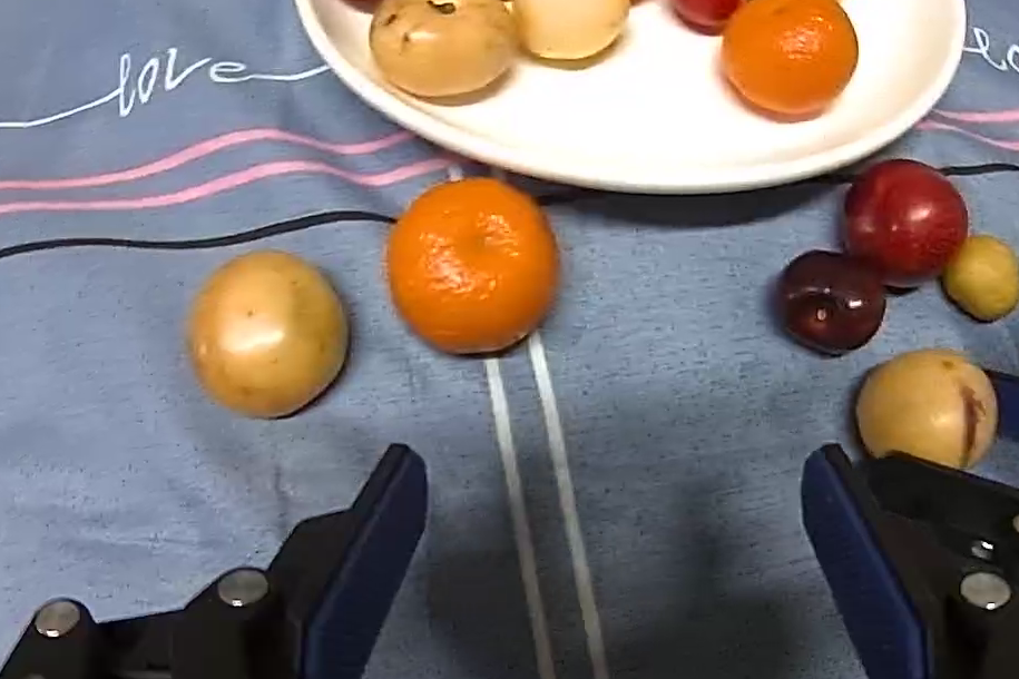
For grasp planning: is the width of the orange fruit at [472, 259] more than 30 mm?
Yes.
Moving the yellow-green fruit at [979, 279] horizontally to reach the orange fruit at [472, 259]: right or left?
Left.
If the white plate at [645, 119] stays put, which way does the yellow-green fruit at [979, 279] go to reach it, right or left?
Left.
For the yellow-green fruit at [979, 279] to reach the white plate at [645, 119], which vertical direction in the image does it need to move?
Up.
